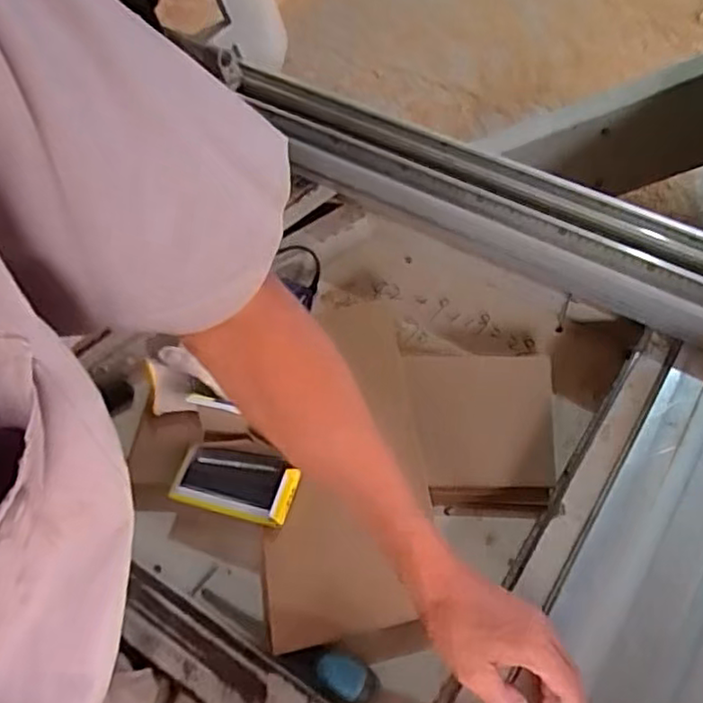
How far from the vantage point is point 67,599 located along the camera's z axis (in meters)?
0.372

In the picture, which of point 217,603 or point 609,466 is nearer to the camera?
point 609,466

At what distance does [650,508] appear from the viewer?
1.817ft

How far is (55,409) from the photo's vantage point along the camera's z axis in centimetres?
29.2

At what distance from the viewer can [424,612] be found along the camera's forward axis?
457mm

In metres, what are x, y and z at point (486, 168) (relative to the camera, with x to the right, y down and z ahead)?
(0.156, -0.209, 0.712)

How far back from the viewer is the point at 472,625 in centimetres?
44.7

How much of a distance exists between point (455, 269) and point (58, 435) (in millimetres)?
589

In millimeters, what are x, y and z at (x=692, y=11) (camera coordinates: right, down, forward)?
(1196, -1200, 2067)

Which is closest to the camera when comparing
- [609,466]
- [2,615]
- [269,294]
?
[2,615]

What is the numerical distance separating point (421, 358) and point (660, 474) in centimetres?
30.0

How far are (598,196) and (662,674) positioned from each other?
467 millimetres

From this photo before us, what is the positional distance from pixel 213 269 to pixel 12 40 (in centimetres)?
13.6

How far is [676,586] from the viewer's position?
0.516m

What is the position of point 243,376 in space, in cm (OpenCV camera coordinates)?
(-6.8, 1.6, 44.3)

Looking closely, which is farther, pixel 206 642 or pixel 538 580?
pixel 206 642

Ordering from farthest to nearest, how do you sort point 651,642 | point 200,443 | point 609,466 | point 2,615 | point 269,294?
point 200,443 → point 609,466 → point 651,642 → point 269,294 → point 2,615

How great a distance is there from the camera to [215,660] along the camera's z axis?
1.999 feet

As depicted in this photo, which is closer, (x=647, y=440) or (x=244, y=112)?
(x=244, y=112)

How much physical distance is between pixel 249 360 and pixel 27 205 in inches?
7.54

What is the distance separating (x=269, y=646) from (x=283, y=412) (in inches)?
11.45

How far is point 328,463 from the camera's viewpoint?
451mm

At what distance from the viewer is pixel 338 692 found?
0.577 m
